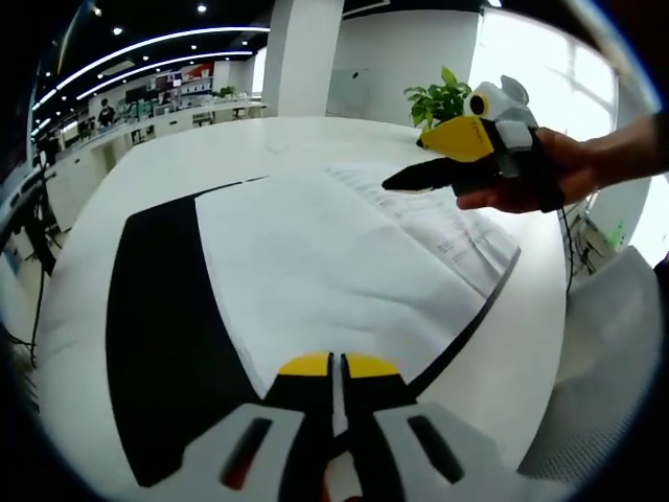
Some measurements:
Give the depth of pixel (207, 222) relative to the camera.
I'd estimate 20.6 cm.
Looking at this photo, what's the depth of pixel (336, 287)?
Depth: 16.1 cm.
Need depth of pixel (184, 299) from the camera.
The camera is 13.3 cm from pixel (184, 299).
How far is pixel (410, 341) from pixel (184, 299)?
They're about 16.4 cm apart.
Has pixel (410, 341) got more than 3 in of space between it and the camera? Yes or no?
yes
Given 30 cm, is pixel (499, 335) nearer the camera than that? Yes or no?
yes
